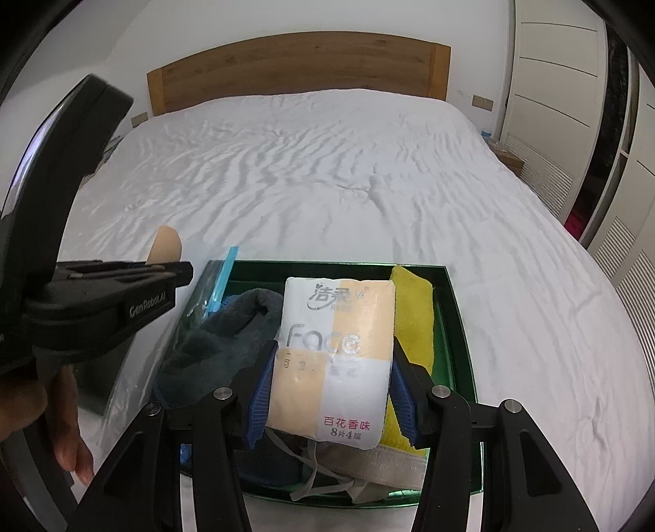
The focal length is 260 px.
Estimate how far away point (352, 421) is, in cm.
9.1
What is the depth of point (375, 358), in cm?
10.0
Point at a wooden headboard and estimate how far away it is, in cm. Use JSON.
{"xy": [294, 69], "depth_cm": 97.9}
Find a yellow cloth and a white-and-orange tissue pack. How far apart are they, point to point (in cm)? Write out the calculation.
Yellow cloth: at (413, 319), depth: about 21.6 cm
White-and-orange tissue pack: at (334, 360), depth: about 10.2 cm
Gap across the image: about 7.3 cm
Depth gap = 21.6 - 10.2 = 11.4 cm
Distance = sqrt(gap across the image^2 + depth gap^2) = sqrt(7.3^2 + 11.4^2) = 13.5 cm
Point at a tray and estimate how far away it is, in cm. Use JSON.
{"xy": [459, 327], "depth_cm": 21.7}
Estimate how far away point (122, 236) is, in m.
0.35
